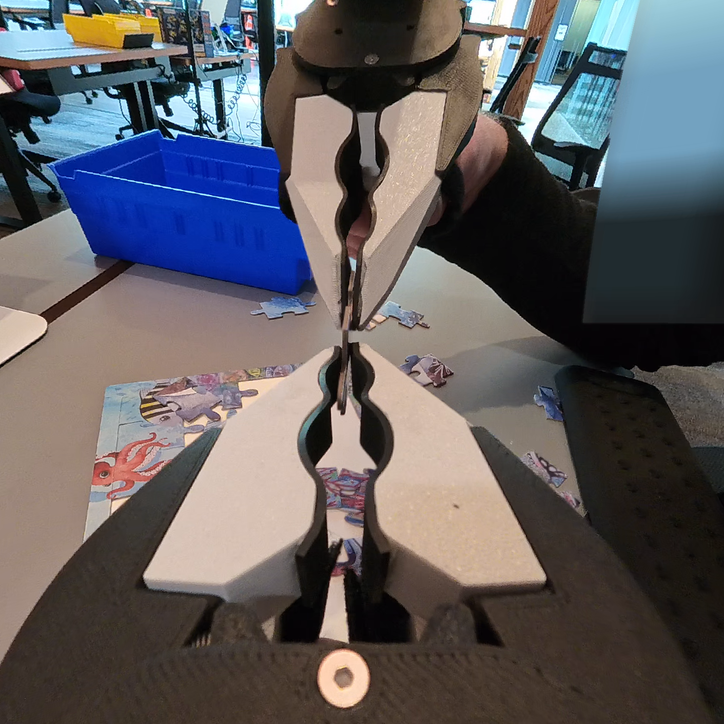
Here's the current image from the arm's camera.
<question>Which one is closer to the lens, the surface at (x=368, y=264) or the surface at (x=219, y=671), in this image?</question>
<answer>The surface at (x=219, y=671)</answer>
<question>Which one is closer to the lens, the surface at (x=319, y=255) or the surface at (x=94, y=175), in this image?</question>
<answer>The surface at (x=319, y=255)</answer>
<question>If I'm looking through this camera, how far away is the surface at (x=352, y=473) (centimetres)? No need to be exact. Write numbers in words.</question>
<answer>Thirty centimetres</answer>
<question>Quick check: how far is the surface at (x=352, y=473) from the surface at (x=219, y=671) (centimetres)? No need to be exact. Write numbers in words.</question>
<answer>Twenty-six centimetres</answer>
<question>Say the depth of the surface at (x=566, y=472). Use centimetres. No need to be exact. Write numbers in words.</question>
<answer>Thirty-three centimetres</answer>
